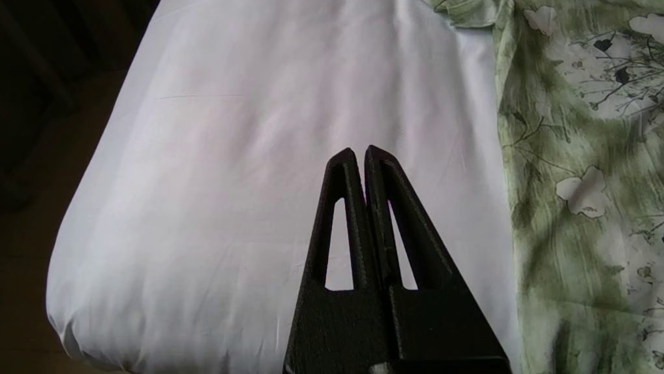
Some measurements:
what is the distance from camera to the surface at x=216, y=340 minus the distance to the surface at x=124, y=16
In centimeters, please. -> about -112.3 cm
